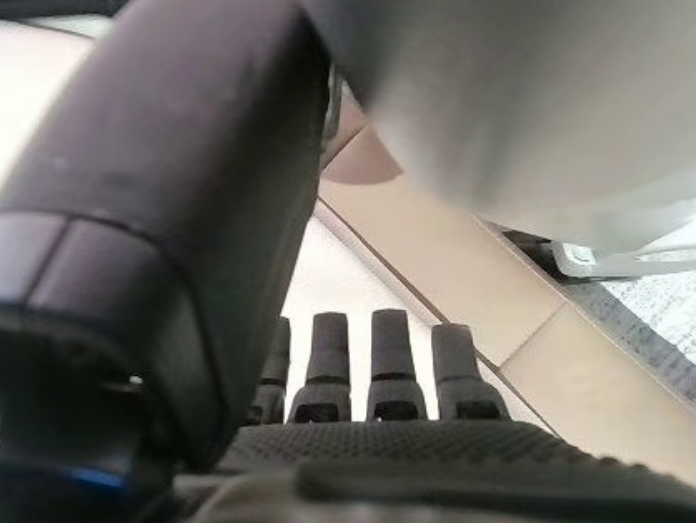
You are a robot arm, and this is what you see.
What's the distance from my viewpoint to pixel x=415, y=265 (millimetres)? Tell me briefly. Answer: 374mm from the camera.
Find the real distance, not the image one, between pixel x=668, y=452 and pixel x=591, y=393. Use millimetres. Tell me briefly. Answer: roughly 57mm
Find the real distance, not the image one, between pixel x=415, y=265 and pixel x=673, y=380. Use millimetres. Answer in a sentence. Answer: It's about 324mm.
